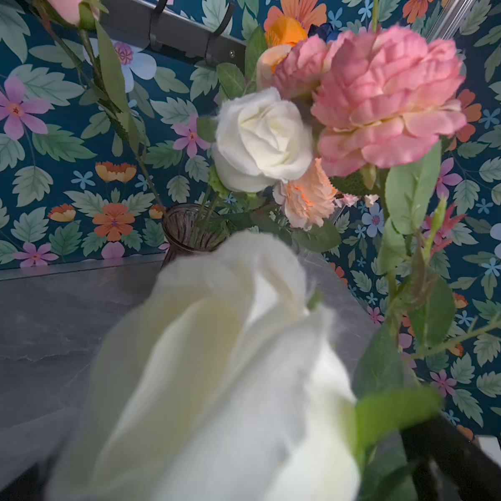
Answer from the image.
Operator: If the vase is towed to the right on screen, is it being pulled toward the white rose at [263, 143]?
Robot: yes
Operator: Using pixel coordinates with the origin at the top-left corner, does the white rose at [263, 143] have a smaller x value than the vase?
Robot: no
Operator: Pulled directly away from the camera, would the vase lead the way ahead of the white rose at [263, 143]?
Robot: yes
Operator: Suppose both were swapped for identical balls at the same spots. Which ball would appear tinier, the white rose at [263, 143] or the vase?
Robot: the vase
